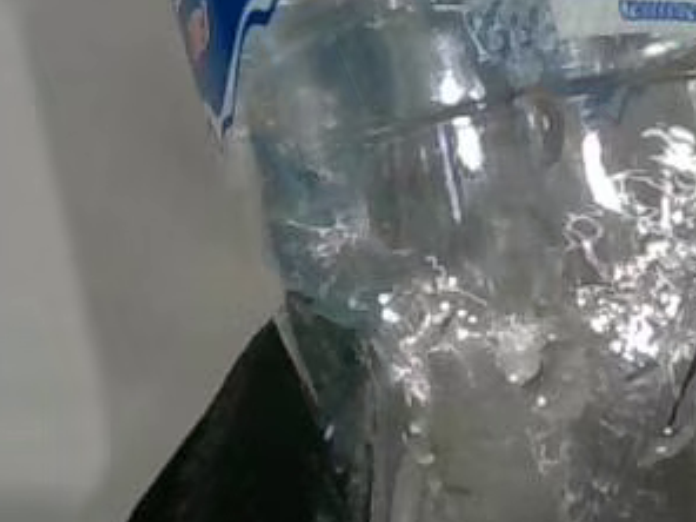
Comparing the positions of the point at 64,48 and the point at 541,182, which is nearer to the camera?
the point at 541,182

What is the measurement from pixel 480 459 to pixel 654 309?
1.8 centimetres

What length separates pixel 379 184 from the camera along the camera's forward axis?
76mm

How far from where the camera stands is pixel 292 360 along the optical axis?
3.21 inches

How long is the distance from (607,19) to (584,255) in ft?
0.06

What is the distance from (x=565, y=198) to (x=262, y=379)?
2.9 centimetres

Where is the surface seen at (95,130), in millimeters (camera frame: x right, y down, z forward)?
(-28, -15, 115)

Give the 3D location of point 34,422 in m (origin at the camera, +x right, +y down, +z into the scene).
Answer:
(-0.033, 0.017, 0.108)

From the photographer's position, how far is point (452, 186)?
74 millimetres

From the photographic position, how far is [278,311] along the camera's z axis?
83 millimetres

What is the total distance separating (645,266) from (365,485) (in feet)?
0.09

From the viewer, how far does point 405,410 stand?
0.07 metres

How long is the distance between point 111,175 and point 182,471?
47 millimetres

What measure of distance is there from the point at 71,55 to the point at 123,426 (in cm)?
4.4

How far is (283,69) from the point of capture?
7.8cm

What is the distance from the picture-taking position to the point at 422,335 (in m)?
0.07

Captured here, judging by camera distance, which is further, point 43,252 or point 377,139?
point 43,252

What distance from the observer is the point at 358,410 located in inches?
3.02

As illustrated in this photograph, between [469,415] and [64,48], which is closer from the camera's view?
[469,415]

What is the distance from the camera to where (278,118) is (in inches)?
3.11

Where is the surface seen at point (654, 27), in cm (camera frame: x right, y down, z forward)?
(2.4, -1.8, 7.2)
